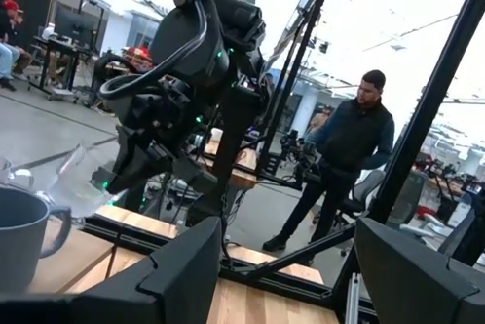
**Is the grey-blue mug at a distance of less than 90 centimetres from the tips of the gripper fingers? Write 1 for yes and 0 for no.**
1

